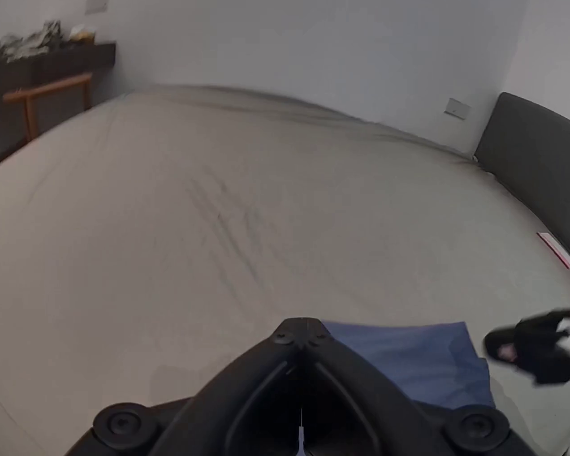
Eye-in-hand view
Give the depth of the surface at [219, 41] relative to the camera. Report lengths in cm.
102.0
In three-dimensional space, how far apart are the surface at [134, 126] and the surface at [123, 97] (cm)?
42.6
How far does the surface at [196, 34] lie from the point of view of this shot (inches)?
38.8
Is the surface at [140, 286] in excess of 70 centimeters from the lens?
No
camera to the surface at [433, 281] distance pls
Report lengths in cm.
39.1
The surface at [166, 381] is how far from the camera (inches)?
8.3
